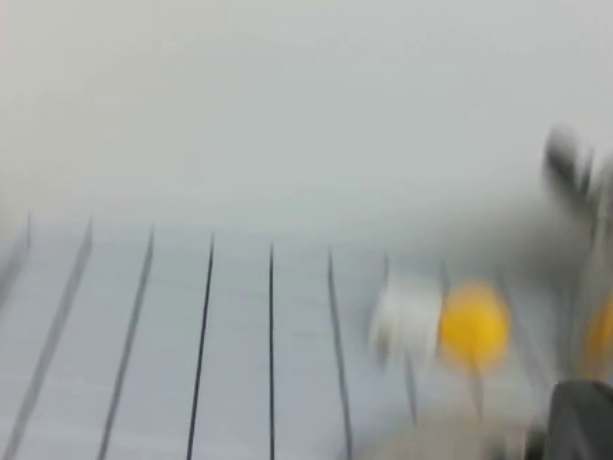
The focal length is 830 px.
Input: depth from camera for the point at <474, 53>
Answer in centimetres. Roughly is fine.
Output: 64 cm
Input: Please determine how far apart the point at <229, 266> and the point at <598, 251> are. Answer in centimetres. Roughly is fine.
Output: 27 cm
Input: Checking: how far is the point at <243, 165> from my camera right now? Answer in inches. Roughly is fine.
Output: 26 in
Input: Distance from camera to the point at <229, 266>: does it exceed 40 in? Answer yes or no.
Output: No
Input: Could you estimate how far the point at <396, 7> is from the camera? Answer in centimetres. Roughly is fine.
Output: 62 cm
